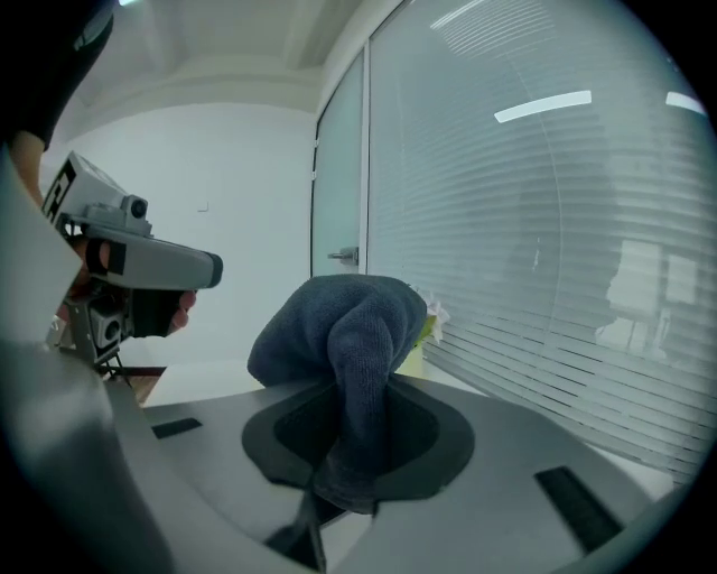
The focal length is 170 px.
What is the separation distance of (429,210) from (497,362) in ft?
1.170

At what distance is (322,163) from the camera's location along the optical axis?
3.591 feet

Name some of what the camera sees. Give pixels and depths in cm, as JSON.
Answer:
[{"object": "cloth", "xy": [343, 348], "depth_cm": 8.2}]

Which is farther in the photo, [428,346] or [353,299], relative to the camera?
[428,346]

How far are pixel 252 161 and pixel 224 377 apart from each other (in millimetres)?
1579

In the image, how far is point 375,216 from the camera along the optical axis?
0.565 meters

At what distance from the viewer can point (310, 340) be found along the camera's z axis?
0.092 metres

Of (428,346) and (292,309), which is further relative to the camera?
(428,346)

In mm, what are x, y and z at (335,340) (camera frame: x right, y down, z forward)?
(-12, 28, 86)

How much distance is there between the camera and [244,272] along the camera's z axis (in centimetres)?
122.7

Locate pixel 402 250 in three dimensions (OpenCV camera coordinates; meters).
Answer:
(0.123, -0.100, 0.466)

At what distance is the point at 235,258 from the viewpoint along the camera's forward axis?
3.863ft

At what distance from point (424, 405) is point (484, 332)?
11.66 inches

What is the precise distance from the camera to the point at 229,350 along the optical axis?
124.5cm

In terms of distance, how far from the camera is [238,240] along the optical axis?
1.162 metres

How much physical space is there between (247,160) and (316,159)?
23.16 inches

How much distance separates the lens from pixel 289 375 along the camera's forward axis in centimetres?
9.6

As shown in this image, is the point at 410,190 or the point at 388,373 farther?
the point at 410,190
